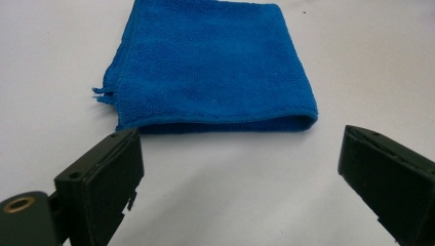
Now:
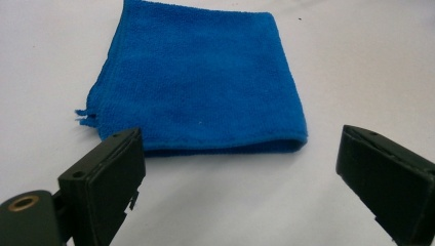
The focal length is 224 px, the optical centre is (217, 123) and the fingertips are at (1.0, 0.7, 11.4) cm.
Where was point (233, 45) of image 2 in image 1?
[242, 33]
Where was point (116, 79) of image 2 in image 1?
[131, 60]
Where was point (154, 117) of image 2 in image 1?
[170, 93]
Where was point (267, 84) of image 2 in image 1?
[276, 68]
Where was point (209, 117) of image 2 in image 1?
[223, 96]
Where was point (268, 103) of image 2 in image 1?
[278, 84]
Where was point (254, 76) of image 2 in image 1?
[264, 61]
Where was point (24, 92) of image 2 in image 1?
[41, 72]
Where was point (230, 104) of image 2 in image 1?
[242, 84]
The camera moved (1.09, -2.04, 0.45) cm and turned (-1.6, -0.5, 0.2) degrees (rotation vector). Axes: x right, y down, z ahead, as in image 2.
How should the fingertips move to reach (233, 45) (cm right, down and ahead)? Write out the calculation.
In image 1: (242, 33)
Lens distortion: small
Corrected for the turn = (242, 33) rotated by (1.6, 0.5, -0.2) degrees = (244, 25)
Disparity in y = 25 − 45 = -20 px
Pixels from centre = 25 − 123 = -98 px
Depth = (focal length × move down − pixels from centre × move ahead) / disparity = (224 × (-2.04) − (-98) × 0.45) / (-20) = (-456.96 − (-44.1)) / (-20) = -412.86 / (-20) = 20.6 cm
Right of the camera = (x − centre x) × depth / focal length = (233 − 217) × 20.6 / 224 = 1.5 cm
Down from the camera = (y − centre y) × depth / focal length = (45 − 123) × 20.6 / 224 = -7.2 cm
From the fingertips = (right, down, depth) − fingertips = (1.5, -7.2, 20.6) − (1.0, 0.7, 11.4) = (0.5, -7.9, 9.2) cm
Between the fingers? no
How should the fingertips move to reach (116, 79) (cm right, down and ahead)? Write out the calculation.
In image 1: (131, 60)
Lens distortion: small
Corrected for the turn = (131, 60) rotated by (1.6, 0.5, -0.2) degrees = (132, 54)
Disparity in y = 54 − 79 = -25 px
Pixels from centre = 54 − 123 = -69 px
Depth = (focal length × move down − pixels from centre × move ahead) / disparity = (224 × (-2.04) − (-69) × 0.45) / (-25) = (-456.96 − (-31.05)) / (-25) = -425.91 / (-25) = 17.0 cm
Right of the camera = (x − centre x) × depth / focal length = (116 − 217) × 17.0 / 224 = -7.7 cm
Down from the camera = (y − centre y) × depth / focal length = (79 − 123) × 17.0 / 224 = -3.3 cm
From the fingertips = (right, down, depth) − fingertips = (-7.7, -3.3, 17.0) − (1.0, 0.7, 11.4) = (-8.7, -4.0, 5.6) cm
Between the fingers? no
